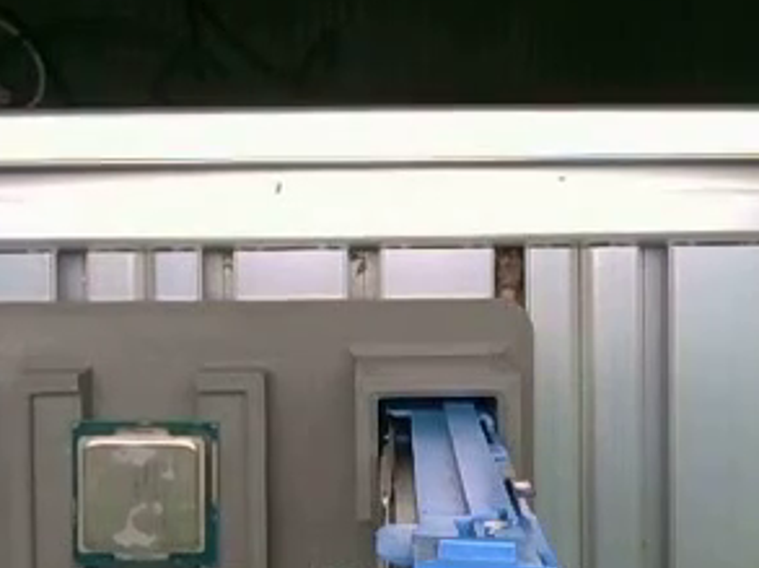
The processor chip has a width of 36 millimeters.
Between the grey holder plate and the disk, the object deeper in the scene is the grey holder plate.
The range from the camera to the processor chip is 260 millimeters.
